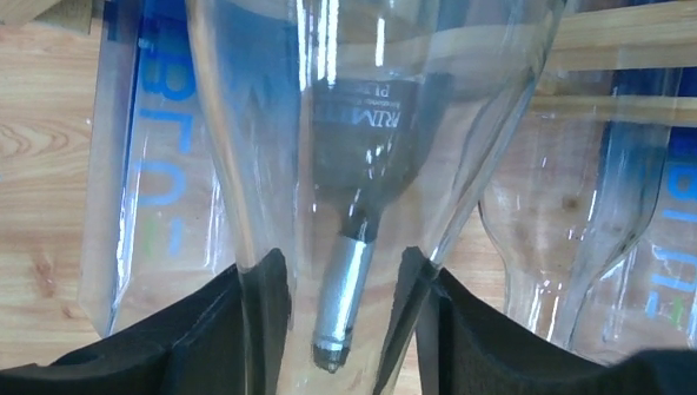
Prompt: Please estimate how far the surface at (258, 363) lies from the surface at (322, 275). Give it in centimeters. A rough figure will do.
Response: 3 centimeters

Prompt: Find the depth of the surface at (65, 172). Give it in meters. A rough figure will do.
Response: 0.36 meters

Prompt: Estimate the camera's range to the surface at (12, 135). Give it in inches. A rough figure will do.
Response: 14 inches

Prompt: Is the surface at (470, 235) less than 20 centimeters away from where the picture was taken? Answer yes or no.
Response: no

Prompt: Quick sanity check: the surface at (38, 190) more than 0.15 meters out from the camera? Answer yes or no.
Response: yes

